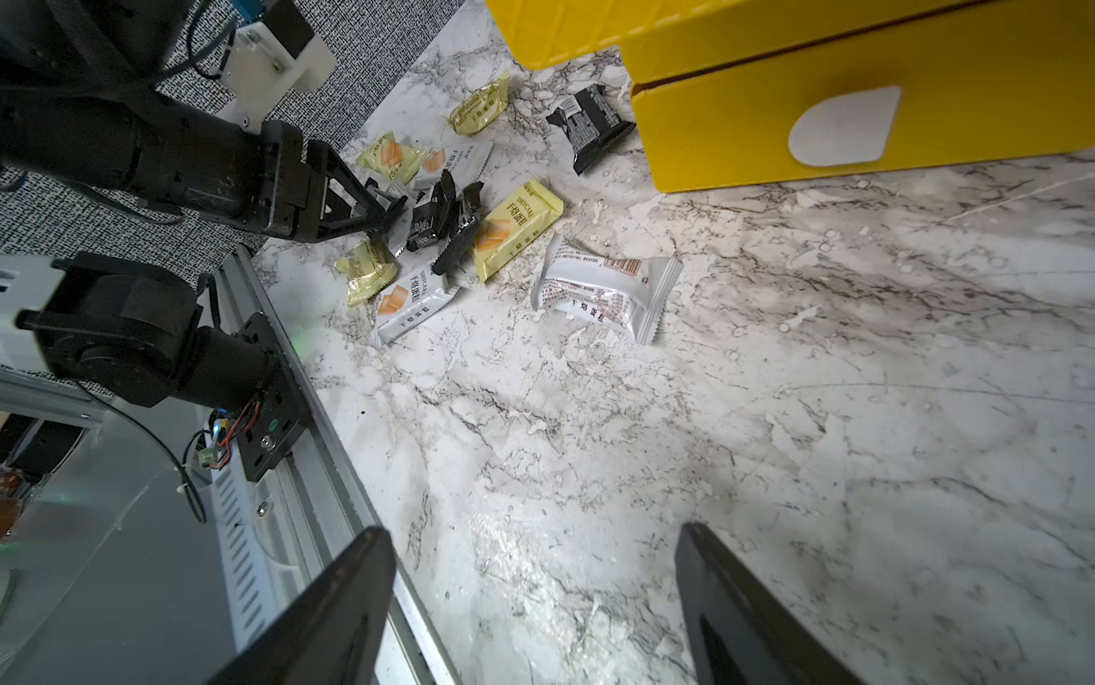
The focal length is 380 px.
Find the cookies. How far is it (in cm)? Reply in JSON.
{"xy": [515, 228], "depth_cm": 30.1}
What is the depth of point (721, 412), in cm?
19.1
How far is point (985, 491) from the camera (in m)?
0.140
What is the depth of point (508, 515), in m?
0.219
